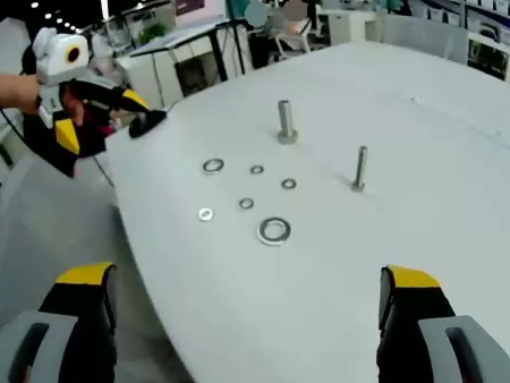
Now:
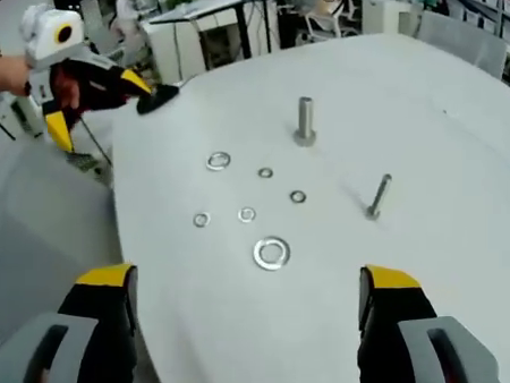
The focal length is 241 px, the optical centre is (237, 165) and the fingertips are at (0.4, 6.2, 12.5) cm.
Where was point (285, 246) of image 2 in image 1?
[285, 224]
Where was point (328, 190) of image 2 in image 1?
[315, 176]
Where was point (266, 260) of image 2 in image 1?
[270, 238]
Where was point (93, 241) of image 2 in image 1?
[104, 249]
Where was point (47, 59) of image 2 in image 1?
[57, 76]
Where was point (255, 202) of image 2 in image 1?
[251, 193]
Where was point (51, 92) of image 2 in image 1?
[60, 104]
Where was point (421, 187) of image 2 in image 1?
[399, 161]
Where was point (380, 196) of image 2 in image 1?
[361, 167]
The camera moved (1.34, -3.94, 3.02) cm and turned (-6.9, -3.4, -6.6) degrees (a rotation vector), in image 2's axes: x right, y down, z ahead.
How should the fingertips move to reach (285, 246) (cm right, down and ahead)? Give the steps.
Same point in image 1: (285, 224)
Lens distortion: small
Without the rotation = (285, 224) rotated by (6.9, 3.4, 6.6) degrees = (293, 200)
Disparity in y = 200 − 246 = -46 px
Pixels from centre = 200 − 165 = 35 px
Depth = (focal length × move down − pixels from centre × move ahead) ÷ disparity = (241 × (-3.94) − 35 × 3.02) ÷ (-46) = (-949.54 − 105.7) ÷ (-46) = -1055.24 ÷ (-46) = 22.9 cm
Right of the camera ≈ 4.8 cm
Down from the camera ≈ 8.1 cm
From the fingertips = (right, down, depth) − fingertips = (4.8, 8.1, 22.9) − (0.4, 6.2, 12.5) = (4.4, 1.9, 10.4) cm
Would closing now pinch that exact spot? no
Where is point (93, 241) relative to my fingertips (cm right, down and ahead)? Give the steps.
Same point in image 1: (104, 249)
Lens distortion: too large to triangulate
Depth ≈ 24.7 cm
Right of the camera ≈ -17.7 cm
Down from the camera ≈ 9.4 cm
From the fingertips = (right, down, depth) − fingertips = (-17.7, 9.4, 24.7) − (0.4, 6.2, 12.5) = (-18.1, 3.2, 12.2) cm
Would closing now pinch that exact spot? no
